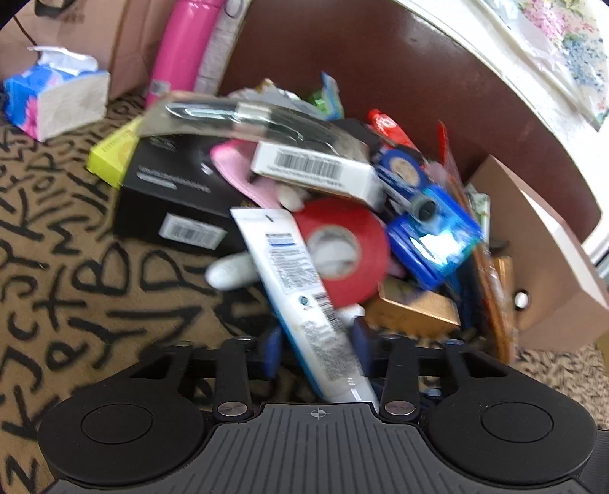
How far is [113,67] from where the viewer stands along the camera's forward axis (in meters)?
0.203

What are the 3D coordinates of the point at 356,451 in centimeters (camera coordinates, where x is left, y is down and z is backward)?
(-0.8, 3.9, -4.8)

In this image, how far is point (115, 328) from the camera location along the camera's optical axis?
120mm

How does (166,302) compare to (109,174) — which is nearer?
(166,302)

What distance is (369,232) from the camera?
18.1 cm

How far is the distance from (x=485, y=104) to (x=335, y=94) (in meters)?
0.232

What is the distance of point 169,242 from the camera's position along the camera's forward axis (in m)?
0.157

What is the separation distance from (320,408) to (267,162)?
12.8cm

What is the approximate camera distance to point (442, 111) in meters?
0.337

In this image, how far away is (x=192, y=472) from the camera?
39 mm

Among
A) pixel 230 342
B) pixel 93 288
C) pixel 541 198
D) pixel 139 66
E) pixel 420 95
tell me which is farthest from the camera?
pixel 541 198

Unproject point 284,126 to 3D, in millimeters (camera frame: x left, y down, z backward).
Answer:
(19, -81, -160)

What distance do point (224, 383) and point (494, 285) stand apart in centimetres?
22.9

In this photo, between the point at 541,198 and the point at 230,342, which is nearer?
the point at 230,342

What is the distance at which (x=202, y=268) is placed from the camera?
0.555 feet

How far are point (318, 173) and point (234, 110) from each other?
7.1 cm

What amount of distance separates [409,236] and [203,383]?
0.505 ft

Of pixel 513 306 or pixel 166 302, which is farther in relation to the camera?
pixel 513 306

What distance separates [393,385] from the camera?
7.0 centimetres

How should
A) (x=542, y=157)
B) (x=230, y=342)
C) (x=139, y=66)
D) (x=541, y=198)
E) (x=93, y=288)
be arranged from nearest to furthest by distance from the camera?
(x=230, y=342), (x=93, y=288), (x=139, y=66), (x=542, y=157), (x=541, y=198)

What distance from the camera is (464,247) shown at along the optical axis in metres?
0.170

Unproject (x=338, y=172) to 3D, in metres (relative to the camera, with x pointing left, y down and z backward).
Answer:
(-0.012, -0.044, -0.139)

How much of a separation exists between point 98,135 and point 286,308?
0.264 metres
